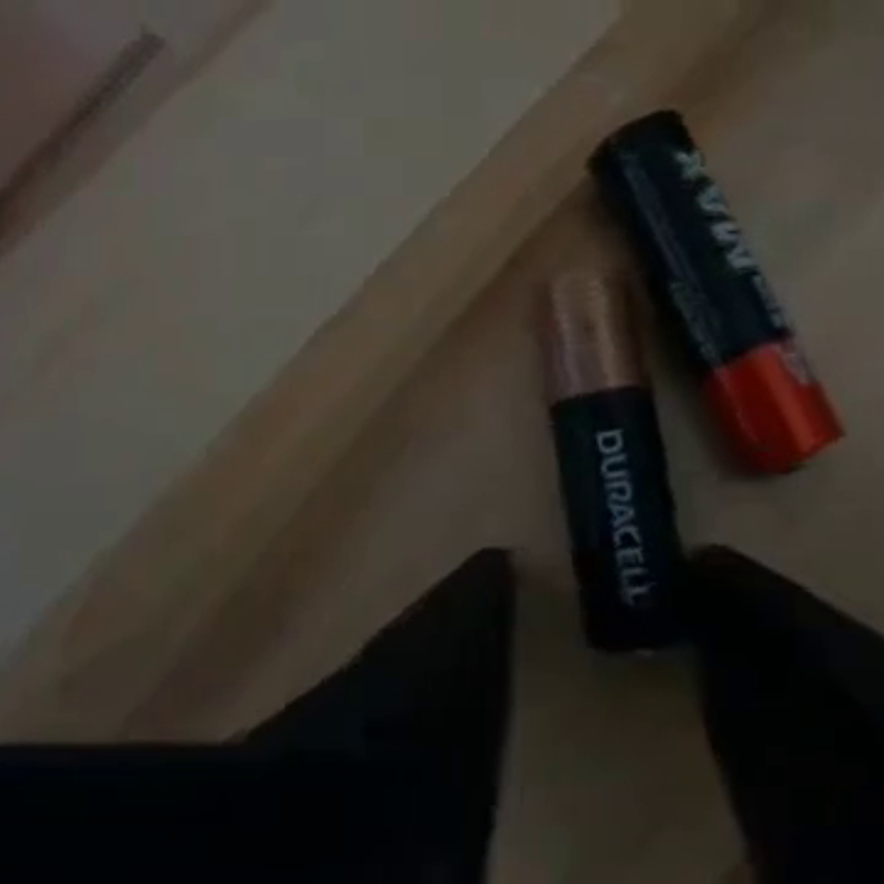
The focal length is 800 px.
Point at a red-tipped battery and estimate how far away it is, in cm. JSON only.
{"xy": [708, 286], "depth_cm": 9.6}
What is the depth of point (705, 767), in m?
0.10
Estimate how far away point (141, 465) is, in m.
0.11
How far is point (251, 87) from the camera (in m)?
0.12
